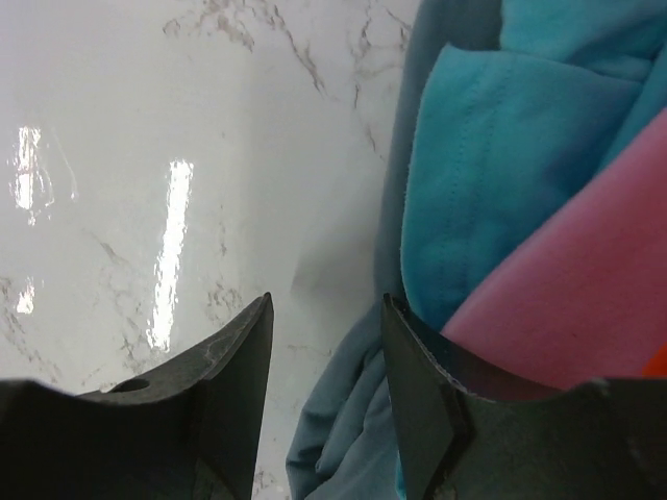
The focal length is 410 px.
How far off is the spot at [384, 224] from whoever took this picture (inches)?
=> approx. 6.0 inches
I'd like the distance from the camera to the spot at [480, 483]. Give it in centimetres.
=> approx. 6.0 centimetres
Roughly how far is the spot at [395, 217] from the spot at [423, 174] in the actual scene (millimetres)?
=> approx. 33 millimetres
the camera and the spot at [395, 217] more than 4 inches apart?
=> yep
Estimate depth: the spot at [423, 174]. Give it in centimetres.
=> approx. 11.7 centimetres
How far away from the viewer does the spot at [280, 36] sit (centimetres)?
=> approx. 14.2 centimetres
